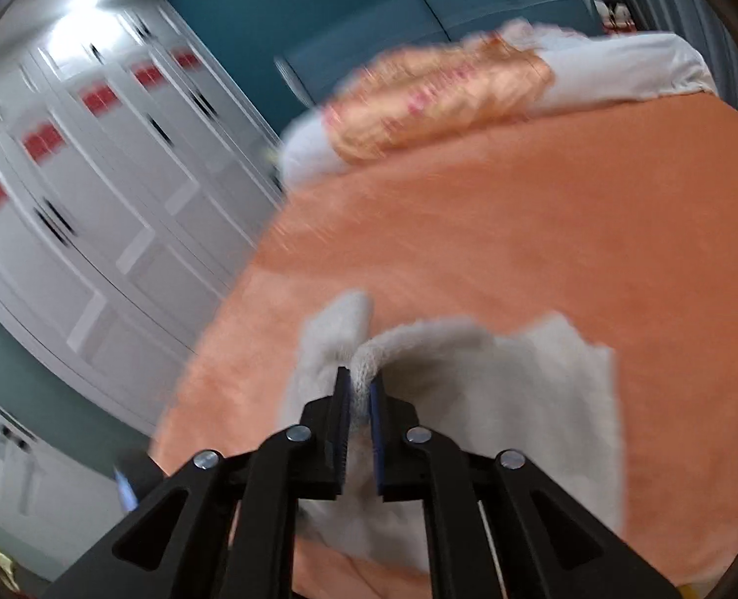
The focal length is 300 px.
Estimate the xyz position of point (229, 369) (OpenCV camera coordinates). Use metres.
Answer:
(-0.292, 0.148, 0.582)

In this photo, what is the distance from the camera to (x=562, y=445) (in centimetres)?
20.4

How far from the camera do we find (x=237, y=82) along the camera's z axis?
1.659 m

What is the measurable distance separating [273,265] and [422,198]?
0.437 metres

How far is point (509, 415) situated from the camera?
238mm

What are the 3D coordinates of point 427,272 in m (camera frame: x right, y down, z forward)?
(0.092, -0.043, 0.474)

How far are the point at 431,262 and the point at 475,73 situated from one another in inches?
24.75

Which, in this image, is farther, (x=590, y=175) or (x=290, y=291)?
(x=290, y=291)

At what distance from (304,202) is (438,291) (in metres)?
0.772

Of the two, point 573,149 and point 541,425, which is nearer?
point 541,425

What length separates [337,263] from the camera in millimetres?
634

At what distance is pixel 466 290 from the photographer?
406mm

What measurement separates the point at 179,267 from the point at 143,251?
208 millimetres

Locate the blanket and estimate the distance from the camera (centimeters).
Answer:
(508,220), 44.8 centimeters

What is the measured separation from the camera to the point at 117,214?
97.1 cm

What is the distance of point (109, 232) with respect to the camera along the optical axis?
3.056ft

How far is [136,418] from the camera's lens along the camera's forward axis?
92.0 centimetres

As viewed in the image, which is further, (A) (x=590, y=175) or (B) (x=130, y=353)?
(B) (x=130, y=353)
